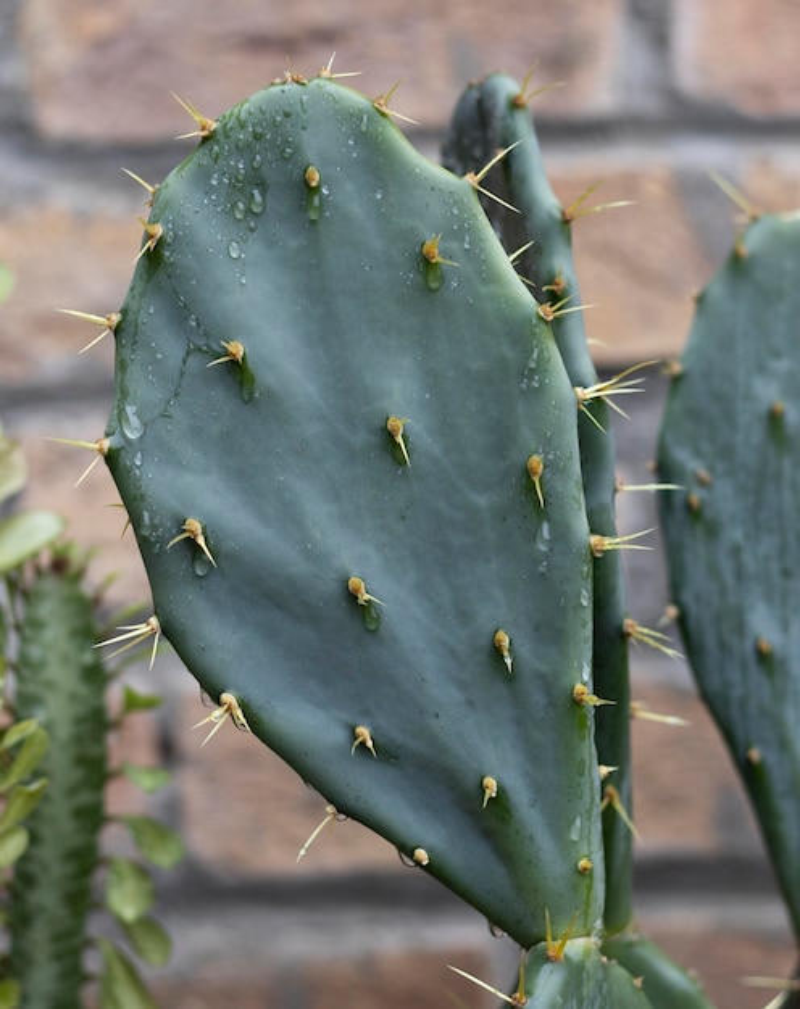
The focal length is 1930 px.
From the camera's point of view, is the ridged cactus stem at x=68, y=790 or the red brick at x=634, y=260 farther away? Answer: red brick
Is the spot at pixel x=65, y=713 nearer to the point the photo was taken from than the spot at pixel x=336, y=112? Answer: No.
Estimate how far the ridged cactus stem at x=68, y=790 lies from the red brick at x=634, y=260 in the physical scene. Report lengths in cm. Number only. Answer: 27.8
I need to know if the small green leaf at x=128, y=890 is closer than 20 centimeters to the camera. Answer: No.
What's the z-distance of the spot at pixel x=494, y=408 from the camera (cm)? Number only. Answer: 43.6
Please report the distance between the lens and the spot at pixel x=776, y=676. Report lengths in cm. Number only. Answer: 52.8
Compute the norm of the vector from the small green leaf at x=128, y=890 to the spot at pixel x=776, y=676. Report lengths in cm. Number only. Answer: 18.8
So how far is the spot at pixel x=65, y=713 from the spot at pixel x=336, y=112 (cm)? Number only. Answer: 18.4
